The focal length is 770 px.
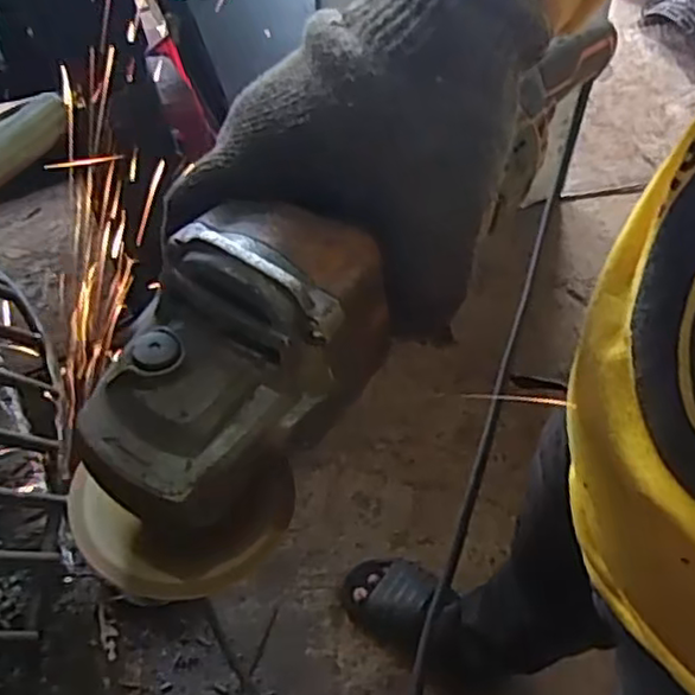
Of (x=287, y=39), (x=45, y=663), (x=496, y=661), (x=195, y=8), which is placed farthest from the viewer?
(x=287, y=39)

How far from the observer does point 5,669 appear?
0.24 m

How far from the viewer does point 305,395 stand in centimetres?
23.7

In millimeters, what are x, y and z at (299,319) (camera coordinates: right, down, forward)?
(-14, -8, 224)

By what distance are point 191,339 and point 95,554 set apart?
8.0cm

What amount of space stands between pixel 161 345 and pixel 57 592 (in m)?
0.10

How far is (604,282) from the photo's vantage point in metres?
0.32

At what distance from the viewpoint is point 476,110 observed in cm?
24.2

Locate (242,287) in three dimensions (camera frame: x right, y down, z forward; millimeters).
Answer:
(-31, -18, 225)

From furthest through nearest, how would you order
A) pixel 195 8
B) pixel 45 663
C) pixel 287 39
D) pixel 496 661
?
1. pixel 287 39
2. pixel 195 8
3. pixel 496 661
4. pixel 45 663

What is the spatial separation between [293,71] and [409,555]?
105.6cm

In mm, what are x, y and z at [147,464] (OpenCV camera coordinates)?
(-58, 34, 223)

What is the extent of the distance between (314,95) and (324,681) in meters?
1.00

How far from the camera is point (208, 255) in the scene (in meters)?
0.23

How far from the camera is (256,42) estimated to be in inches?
52.79

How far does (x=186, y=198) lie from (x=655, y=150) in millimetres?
1795

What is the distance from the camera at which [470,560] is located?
1212 mm

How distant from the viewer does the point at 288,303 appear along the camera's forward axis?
22.4 cm

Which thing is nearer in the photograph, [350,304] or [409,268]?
[350,304]

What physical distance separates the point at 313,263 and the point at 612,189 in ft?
5.37

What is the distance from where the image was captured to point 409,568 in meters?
1.16

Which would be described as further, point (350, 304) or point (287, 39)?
point (287, 39)

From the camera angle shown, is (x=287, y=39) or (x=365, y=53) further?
(x=287, y=39)
